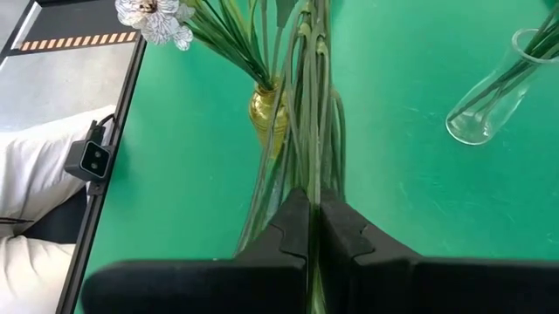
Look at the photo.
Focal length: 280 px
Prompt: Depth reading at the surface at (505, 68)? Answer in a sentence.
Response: The camera's distance to the surface at (505, 68) comes out to 27.6 centimeters.

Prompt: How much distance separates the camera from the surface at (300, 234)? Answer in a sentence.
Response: The photo places the surface at (300, 234) at a depth of 6.9 centimeters.

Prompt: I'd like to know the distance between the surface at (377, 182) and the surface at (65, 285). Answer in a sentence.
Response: The straight-line distance between the surface at (377, 182) and the surface at (65, 285) is 41.7 centimeters.

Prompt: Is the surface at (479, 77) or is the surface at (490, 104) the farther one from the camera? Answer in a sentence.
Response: As for the surface at (479, 77) and the surface at (490, 104), the farther away is the surface at (479, 77).

